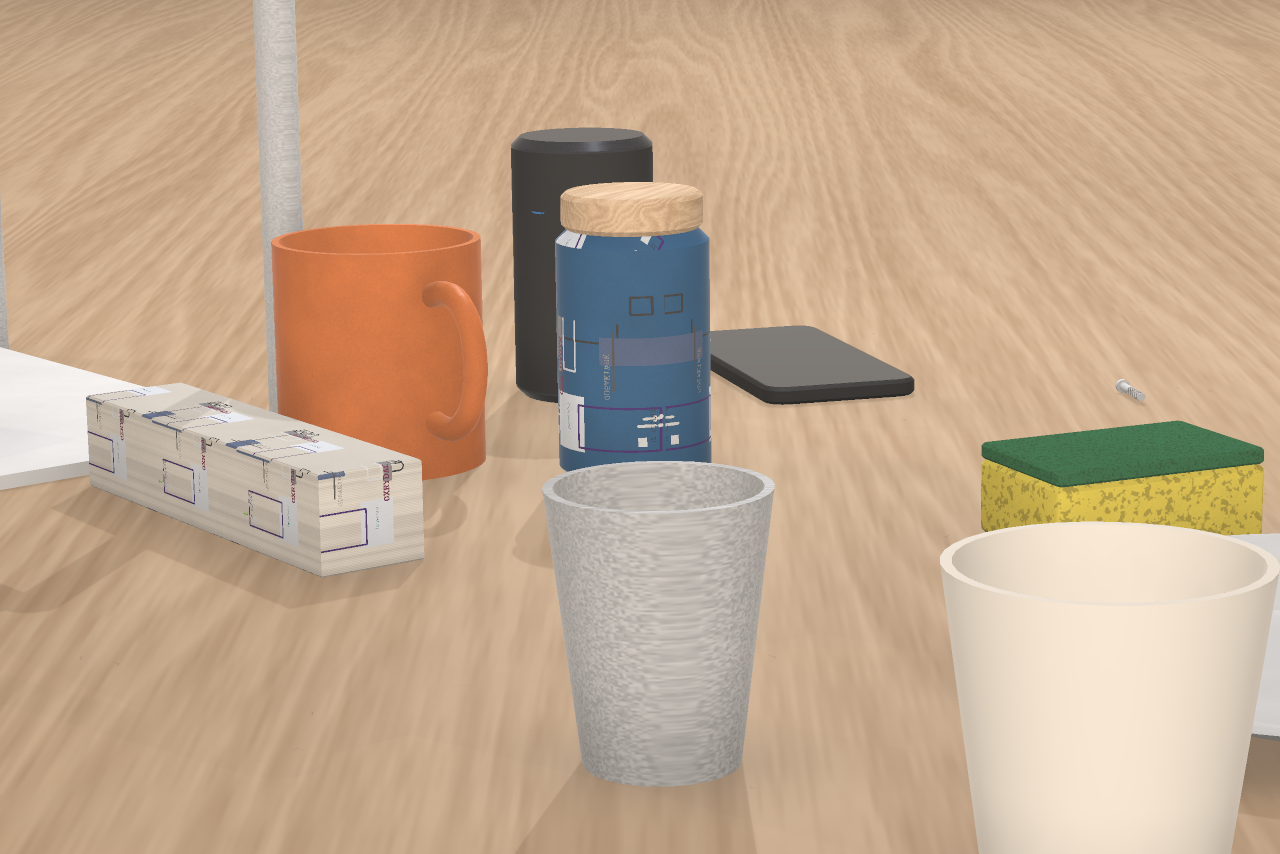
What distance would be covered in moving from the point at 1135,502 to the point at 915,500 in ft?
0.397

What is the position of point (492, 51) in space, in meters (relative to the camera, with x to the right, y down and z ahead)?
(-0.155, -0.394, 3.261)

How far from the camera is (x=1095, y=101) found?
2698mm

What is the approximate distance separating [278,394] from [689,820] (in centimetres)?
48.8

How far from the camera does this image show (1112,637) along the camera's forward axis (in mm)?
738

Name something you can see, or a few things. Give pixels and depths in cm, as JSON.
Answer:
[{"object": "sponge", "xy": [1125, 479], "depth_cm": 114.6}, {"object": "bolt", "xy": [1129, 389], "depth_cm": 143.8}]

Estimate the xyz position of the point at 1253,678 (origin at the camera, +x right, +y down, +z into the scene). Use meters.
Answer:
(0.150, 0.062, 0.761)

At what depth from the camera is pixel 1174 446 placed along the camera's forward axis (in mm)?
1173

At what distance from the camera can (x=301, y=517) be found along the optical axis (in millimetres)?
1144

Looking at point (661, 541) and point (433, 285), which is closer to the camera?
point (661, 541)

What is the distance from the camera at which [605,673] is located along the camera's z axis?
89.4 cm

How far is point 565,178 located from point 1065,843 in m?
0.707

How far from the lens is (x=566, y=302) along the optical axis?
126.3cm

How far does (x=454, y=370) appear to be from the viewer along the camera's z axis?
4.246 feet

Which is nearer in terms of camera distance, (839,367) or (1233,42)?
(839,367)

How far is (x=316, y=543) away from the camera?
113.7 cm

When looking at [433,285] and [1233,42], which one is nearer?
[433,285]

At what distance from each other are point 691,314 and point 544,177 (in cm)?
18.9
